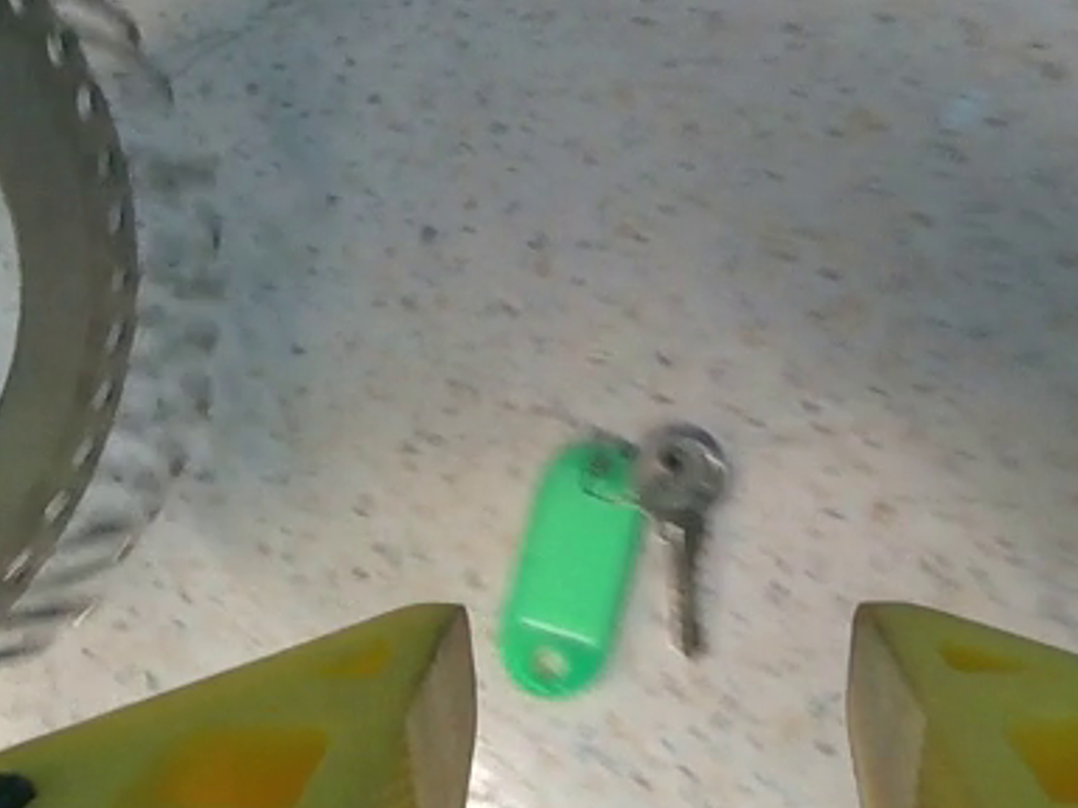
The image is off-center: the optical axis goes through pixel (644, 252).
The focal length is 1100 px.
[request] Output the position of the green tag relative to the camera: x, y, z in inches, axes x right, y down, z forward.
[reply] [-0.5, 2.3, 8.4]
